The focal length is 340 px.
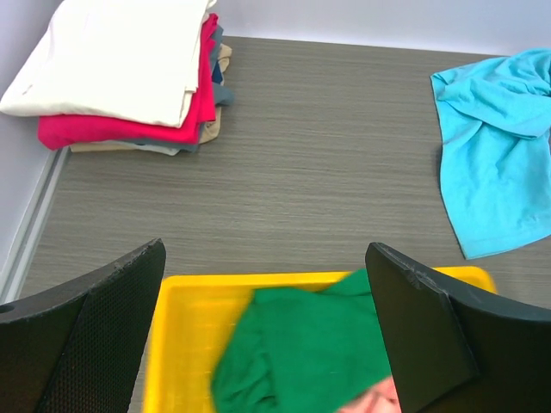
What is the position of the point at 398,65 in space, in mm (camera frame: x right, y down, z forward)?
(218, -256, 601)

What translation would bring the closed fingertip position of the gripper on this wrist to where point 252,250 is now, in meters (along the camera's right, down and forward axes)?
(-0.028, 0.037, 0.293)

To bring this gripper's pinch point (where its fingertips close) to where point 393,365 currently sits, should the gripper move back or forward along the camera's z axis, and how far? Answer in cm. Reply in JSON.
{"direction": "back", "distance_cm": 3.0}

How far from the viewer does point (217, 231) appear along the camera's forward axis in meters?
0.45

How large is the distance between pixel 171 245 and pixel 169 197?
72 mm

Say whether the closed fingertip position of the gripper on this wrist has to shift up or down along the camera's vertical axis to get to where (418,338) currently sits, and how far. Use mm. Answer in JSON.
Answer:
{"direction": "down", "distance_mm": 20}

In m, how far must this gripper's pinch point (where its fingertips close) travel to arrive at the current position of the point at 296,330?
0.25

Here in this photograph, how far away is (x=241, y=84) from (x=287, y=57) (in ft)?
0.35

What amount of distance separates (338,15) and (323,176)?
0.31 metres

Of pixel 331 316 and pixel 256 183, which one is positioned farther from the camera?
pixel 256 183

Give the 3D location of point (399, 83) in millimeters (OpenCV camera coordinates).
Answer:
(212, -216, 581)

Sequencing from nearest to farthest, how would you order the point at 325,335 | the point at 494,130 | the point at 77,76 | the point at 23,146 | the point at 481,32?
the point at 325,335 < the point at 77,76 < the point at 23,146 < the point at 494,130 < the point at 481,32

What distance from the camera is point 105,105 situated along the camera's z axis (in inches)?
15.69

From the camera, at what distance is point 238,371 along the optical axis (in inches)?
13.96

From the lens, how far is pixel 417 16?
22.95 inches

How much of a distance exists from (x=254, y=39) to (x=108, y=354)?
2.062ft

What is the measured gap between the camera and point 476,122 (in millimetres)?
531

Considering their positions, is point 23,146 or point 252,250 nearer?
point 252,250

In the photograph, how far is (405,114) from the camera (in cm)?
55.2

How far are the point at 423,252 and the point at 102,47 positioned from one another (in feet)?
1.64

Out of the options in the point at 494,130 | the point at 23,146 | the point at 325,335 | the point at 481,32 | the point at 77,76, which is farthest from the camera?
the point at 481,32

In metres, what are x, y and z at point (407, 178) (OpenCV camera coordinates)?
(0.194, -0.044, 0.499)

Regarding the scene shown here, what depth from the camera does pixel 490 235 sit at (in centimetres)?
46.2

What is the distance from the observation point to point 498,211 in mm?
479

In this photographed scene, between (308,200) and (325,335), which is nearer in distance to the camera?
(325,335)

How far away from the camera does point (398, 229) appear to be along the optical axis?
1.521 feet

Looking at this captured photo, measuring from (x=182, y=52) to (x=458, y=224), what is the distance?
433mm
